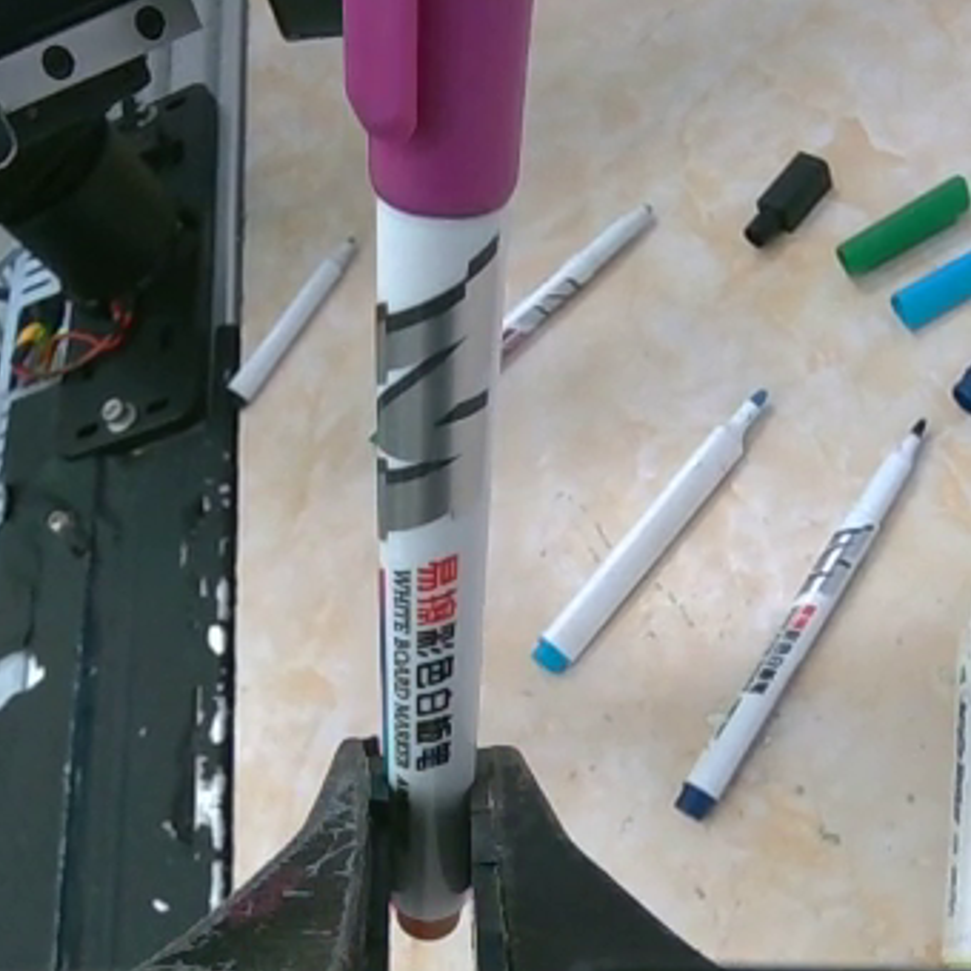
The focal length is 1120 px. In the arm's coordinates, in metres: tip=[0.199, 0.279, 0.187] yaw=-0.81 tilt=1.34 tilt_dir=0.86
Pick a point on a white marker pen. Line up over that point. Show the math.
White marker pen: at (426, 489)
Going straight down, the gripper lands at: (699, 957)
Gap right in the picture ≈ 0.020 m (as if seen from straight overhead; perspective puts the point's pixel left of the landing spot)
Gap up in the picture ≈ 0.005 m
Picture right, in the arm's axes = (cos(yaw), sin(yaw)) = (cos(-0.81), sin(-0.81)) = (0.689, -0.724)
Picture up, in the arm's axes = (-sin(yaw), cos(yaw)) = (0.724, 0.689)
Move = gap right · picture right + gap up · picture up = 0.020 · (0.689, -0.724) + 0.005 · (0.724, 0.689) = (0.017, -0.011) m
Target = tip + move = (0.199, 0.279) + (0.017, -0.011) = (0.216, 0.268) m
Distance to move = √(0.017² + (-0.011)²) = 0.02025 m
Lined up before moving (within 0.02 m)? 0.02025 ≥ 0.02, so no
